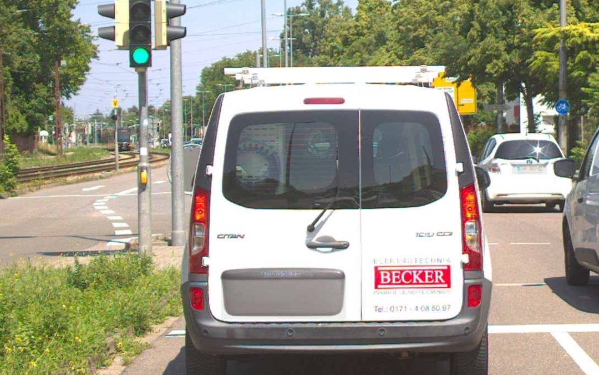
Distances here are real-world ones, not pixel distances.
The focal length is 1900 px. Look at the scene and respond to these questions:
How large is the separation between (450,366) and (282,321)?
40.7 inches

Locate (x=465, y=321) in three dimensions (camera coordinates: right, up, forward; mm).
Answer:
(895, -717, 10233)

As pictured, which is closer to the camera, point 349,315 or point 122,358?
point 349,315

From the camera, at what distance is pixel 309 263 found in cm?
1023

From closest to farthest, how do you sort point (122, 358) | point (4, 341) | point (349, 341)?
point (349, 341) → point (4, 341) → point (122, 358)

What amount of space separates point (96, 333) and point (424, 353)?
2.98 meters

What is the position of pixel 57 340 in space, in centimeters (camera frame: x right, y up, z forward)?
(-145, -91, 1154)

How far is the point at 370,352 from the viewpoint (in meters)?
10.2

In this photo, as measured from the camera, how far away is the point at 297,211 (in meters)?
10.2

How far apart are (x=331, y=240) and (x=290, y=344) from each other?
591mm

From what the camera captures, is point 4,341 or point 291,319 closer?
point 291,319

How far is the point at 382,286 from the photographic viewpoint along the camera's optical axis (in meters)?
10.2

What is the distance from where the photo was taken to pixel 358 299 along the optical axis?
10164 mm

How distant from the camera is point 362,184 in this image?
33.2ft

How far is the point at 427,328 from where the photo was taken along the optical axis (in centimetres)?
1022

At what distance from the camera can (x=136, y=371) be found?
1221cm

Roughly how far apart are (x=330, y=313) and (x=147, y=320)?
4.00 metres

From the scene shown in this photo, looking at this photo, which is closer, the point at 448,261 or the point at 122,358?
the point at 448,261

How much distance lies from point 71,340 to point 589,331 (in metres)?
4.28

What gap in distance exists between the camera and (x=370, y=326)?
10.2m

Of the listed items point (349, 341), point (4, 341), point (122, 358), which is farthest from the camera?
point (122, 358)

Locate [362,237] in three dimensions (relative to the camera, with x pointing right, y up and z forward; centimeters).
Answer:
(34, -27, 1021)

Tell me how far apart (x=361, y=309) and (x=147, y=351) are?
3244 millimetres
